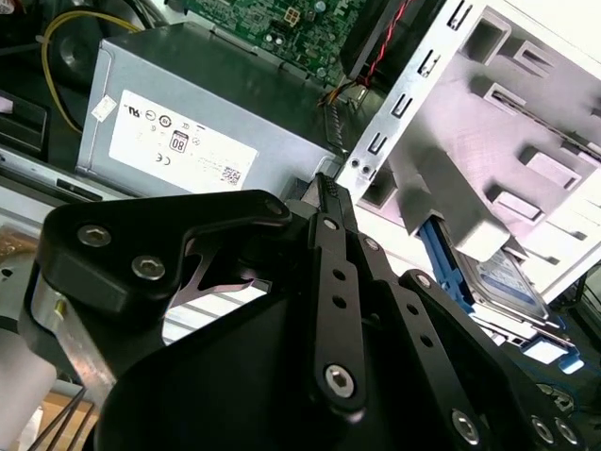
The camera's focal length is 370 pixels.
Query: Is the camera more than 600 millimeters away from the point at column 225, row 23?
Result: No.
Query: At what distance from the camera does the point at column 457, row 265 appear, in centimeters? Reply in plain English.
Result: The camera is separated from the point at column 457, row 265 by 30.1 centimeters.
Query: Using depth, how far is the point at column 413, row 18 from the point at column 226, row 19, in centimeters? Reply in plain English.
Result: Measured point to point, the point at column 413, row 18 and the point at column 226, row 19 are 18.5 centimeters apart.
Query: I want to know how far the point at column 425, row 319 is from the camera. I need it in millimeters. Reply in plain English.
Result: The estimated depth of the point at column 425, row 319 from the camera is 92 millimeters.
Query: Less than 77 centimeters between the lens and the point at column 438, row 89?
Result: Yes.
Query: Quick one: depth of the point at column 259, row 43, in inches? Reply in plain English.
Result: The point at column 259, row 43 has a depth from the camera of 12.2 inches.
